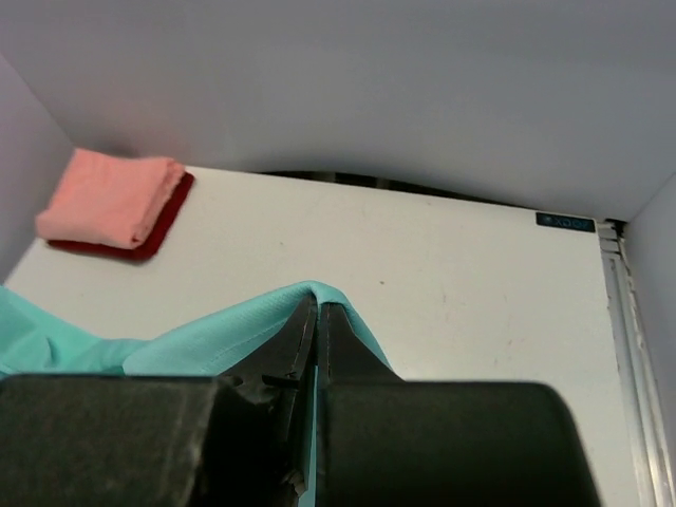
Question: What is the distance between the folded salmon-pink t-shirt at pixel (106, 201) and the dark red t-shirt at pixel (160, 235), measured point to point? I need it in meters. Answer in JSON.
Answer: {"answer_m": 0.115}

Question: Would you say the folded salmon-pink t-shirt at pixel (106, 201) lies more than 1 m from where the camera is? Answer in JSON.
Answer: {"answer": false}

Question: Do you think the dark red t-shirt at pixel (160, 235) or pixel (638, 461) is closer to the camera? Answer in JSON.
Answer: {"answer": "pixel (638, 461)"}

